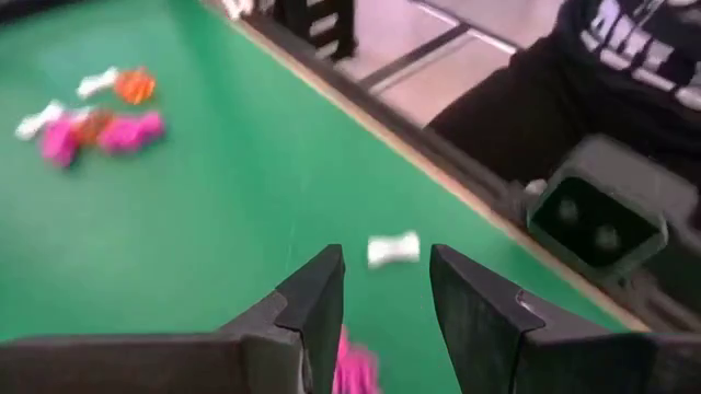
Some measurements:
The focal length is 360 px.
true distance the spot at pixel (x=289, y=221) to the spot at pixel (x=382, y=22) (cm): 198
the spot at pixel (x=147, y=192) → the spot at pixel (x=590, y=176) length (cm): 22
camera-to-spot at pixel (x=186, y=83) distance (cm): 26
camera-nearest of the spot at pixel (x=147, y=192) and the spot at pixel (x=213, y=74): spot at pixel (x=147, y=192)
